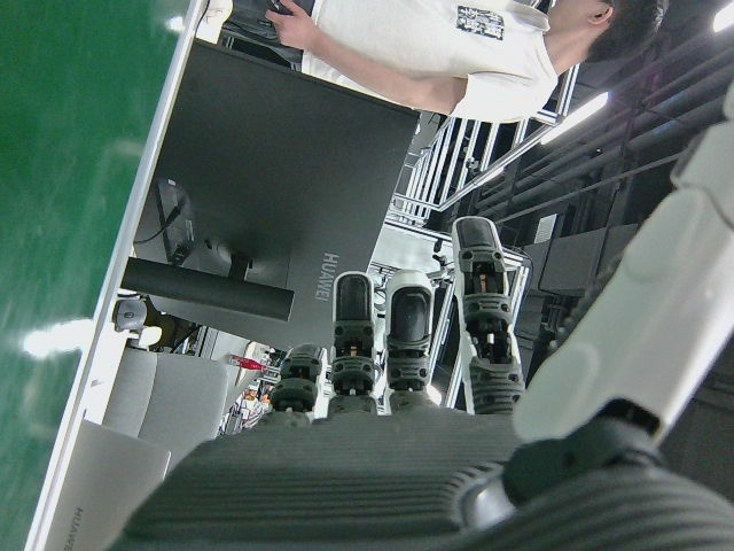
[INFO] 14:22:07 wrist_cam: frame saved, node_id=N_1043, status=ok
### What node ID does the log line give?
N_1043

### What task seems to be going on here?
No clear task; the robot hand is idle

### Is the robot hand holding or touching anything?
The robot hand does not appear to be holding anything.

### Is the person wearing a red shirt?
No, it's white

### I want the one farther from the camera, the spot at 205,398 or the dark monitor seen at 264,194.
the spot at 205,398

